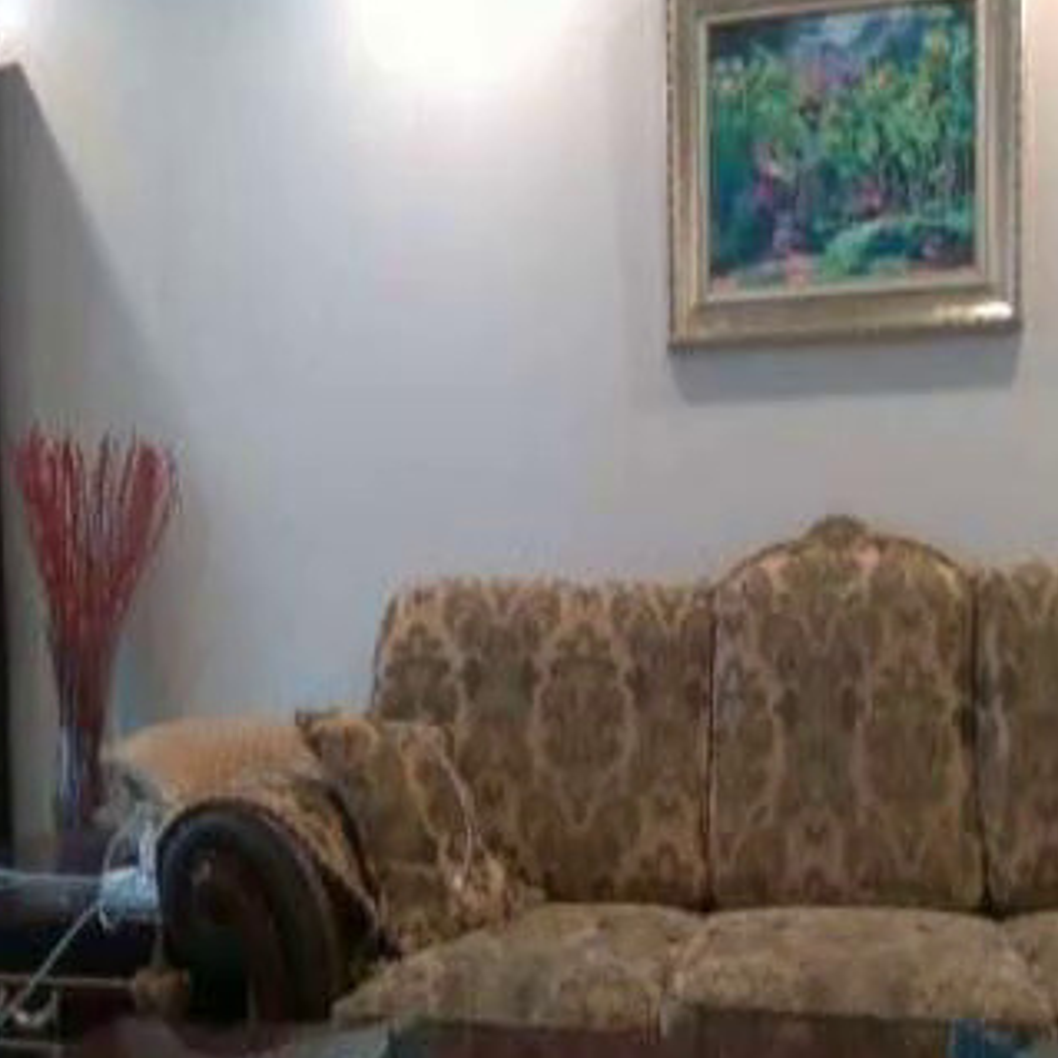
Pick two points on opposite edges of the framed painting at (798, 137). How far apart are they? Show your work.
Real span ≈ 76.0 cm
Opposite edges: (672, 139), (1020, 135)
Apparent span = √((1020 − 672)² + (139 − 135)²) = 348 px
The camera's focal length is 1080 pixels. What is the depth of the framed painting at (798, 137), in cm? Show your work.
Distance = focal length × real span ÷ apparent span = 1080 × 76.0 ÷ 348 = 235.9 cm
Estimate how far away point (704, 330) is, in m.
2.475
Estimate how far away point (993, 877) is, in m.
2.042
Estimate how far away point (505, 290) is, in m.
2.570
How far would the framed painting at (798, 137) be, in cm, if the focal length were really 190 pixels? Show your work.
Distance = focal length × real span ÷ apparent span = 190 × 76.0 ÷ 348 = 41.5 cm
